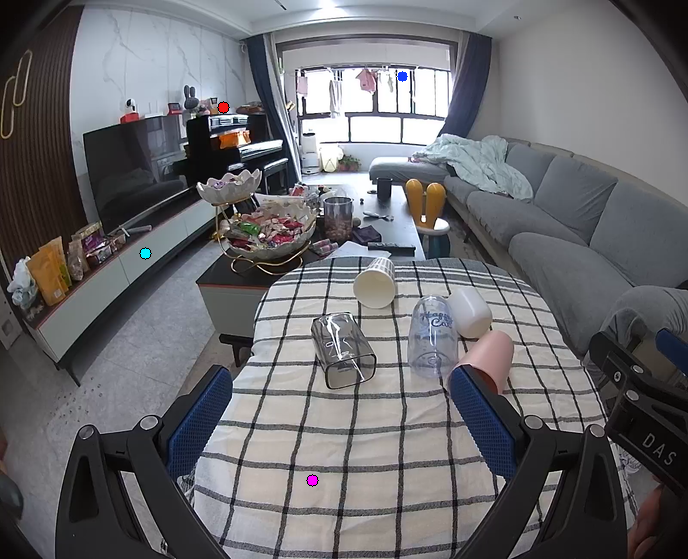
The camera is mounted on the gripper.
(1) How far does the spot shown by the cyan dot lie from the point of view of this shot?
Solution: 1.32 m
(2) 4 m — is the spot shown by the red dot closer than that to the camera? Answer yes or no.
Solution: Yes
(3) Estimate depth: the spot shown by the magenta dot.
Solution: 0.24 m
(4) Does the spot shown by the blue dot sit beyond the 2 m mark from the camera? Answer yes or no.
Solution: Yes
